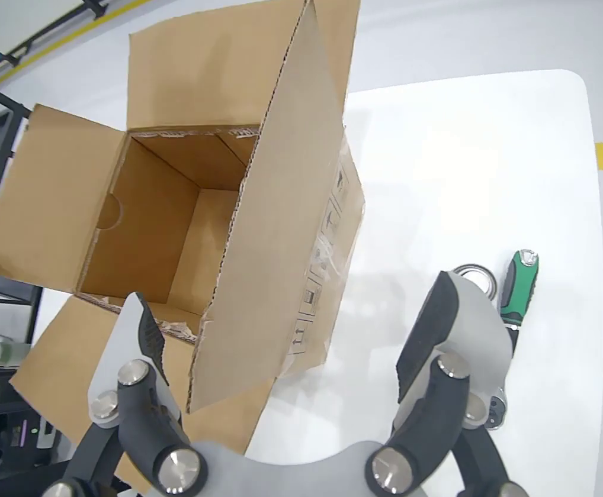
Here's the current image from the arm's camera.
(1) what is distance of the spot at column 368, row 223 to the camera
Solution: From the viewpoint of this photo, the spot at column 368, row 223 is 40.5cm away.
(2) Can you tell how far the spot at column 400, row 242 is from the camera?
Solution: The spot at column 400, row 242 sits 38.3cm from the camera.
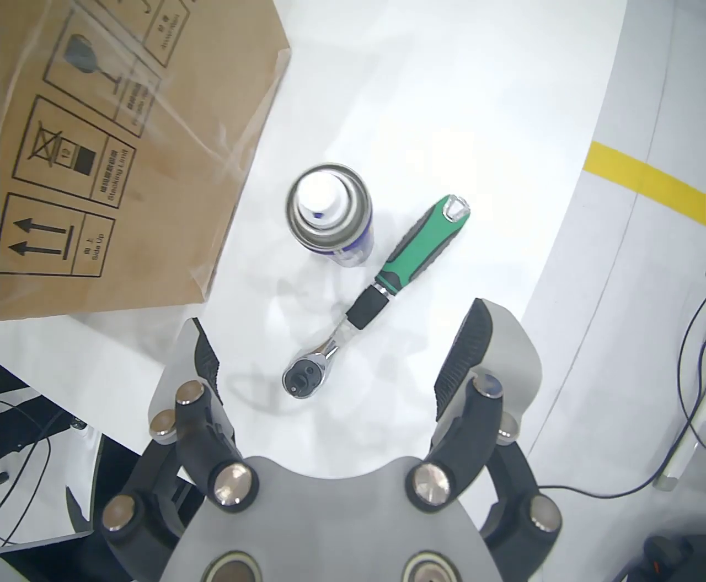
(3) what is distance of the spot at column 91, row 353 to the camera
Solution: From the viewpoint of this photo, the spot at column 91, row 353 is 26.5cm away.
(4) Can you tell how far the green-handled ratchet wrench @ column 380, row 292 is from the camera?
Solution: The green-handled ratchet wrench @ column 380, row 292 sits 20.2cm from the camera.
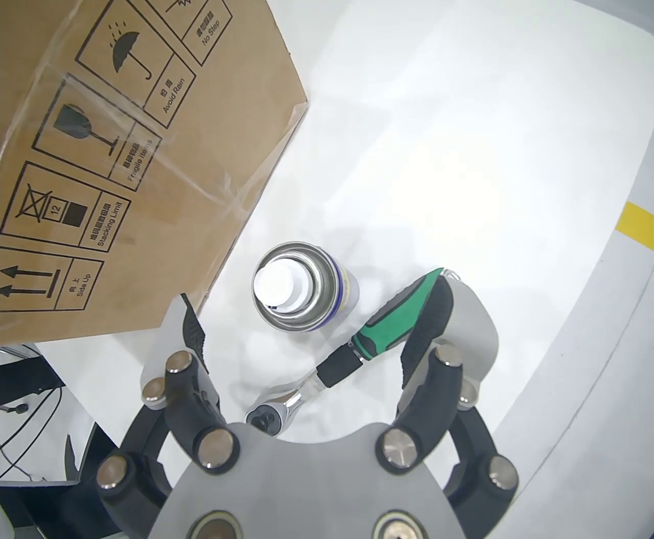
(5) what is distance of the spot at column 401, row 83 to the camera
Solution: From the viewpoint of this photo, the spot at column 401, row 83 is 19.9cm away.
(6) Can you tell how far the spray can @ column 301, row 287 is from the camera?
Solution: The spray can @ column 301, row 287 sits 9.6cm from the camera.
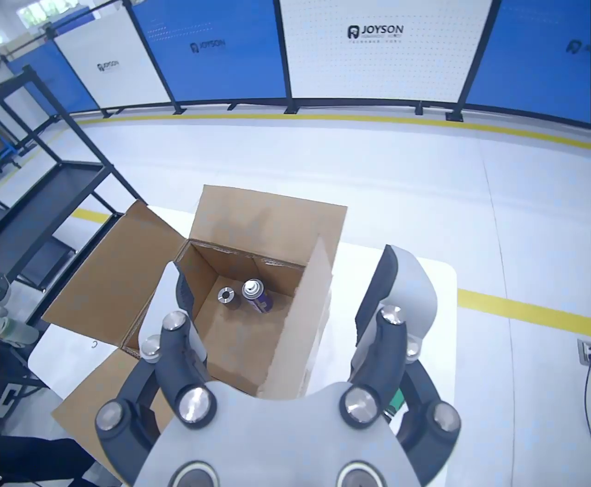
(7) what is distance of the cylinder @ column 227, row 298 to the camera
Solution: From the viewpoint of this photo, the cylinder @ column 227, row 298 is 49.6cm away.
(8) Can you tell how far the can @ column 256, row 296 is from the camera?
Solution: The can @ column 256, row 296 sits 43.4cm from the camera.
